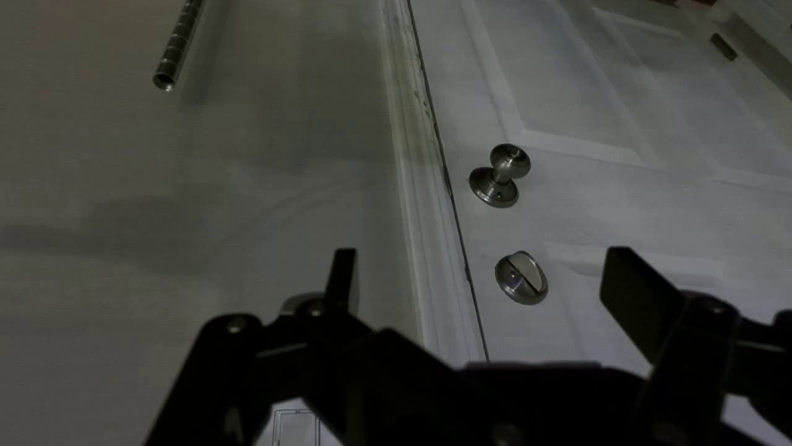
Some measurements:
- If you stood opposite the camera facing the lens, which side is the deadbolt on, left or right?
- Left.
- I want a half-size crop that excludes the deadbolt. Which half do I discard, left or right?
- Right.
